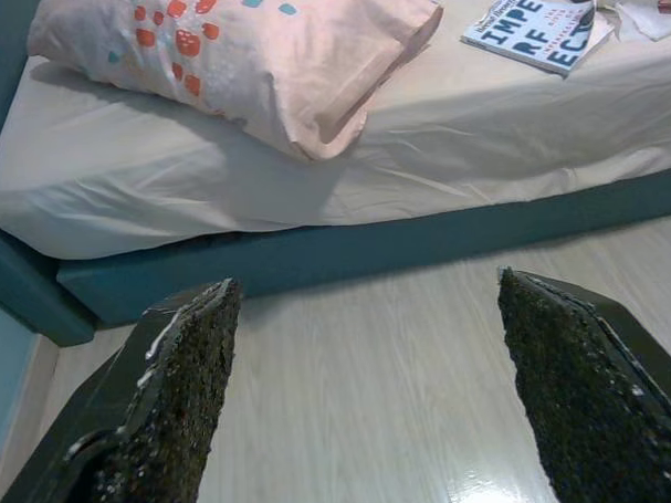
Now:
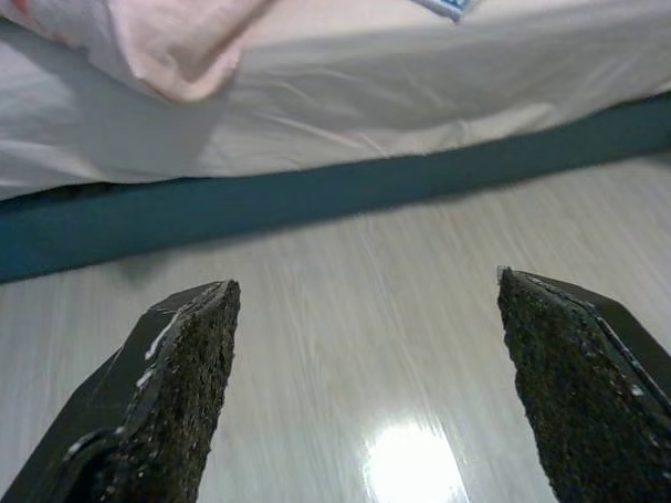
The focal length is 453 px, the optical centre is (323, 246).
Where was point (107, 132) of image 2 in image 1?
[248, 188]
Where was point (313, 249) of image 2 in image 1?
[416, 293]
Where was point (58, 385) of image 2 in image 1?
hidden
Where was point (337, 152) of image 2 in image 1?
[446, 200]
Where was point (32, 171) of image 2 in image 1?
[182, 223]
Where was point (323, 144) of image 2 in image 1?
[433, 194]
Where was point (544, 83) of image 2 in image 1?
[652, 129]
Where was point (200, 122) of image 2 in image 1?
[326, 177]
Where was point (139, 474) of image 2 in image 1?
on the gripper
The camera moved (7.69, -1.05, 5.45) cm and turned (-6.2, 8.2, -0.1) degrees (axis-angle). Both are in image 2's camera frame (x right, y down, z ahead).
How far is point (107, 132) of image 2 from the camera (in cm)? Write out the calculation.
In image 1: (248, 188)
Lens distortion: small
Corrected for the turn = (248, 188) rotated by (6.2, -8.2, 0.1) degrees = (177, 134)
Shift in x = 177 - 107 = 70 px
Pixels from centre = 177 - 323 = -146 px
Depth = (focal length × move right - pixels from centre × move ahead) / shift = (453 × 7.69 - (-146) × 5.45) / 70 = (3483.57 - (-795.7)) / 70 = 4279.27 / 70 = 61.1 cm
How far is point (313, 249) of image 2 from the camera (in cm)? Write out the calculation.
In image 1: (416, 293)
Lens distortion: small
Corrected for the turn = (416, 293) rotated by (6.2, -8.2, 0.1) degrees = (350, 243)
Shift in x = 350 - 313 = 37 px
Pixels from centre = 350 - 323 = 27 px
Depth = (focal length × move right - pixels from centre × move ahead) / shift = (453 × 7.69 - 27 × 5.45) / 37 = (3483.57 - 147.15) / 37 = 3336.42 / 37 = 90.2 cm
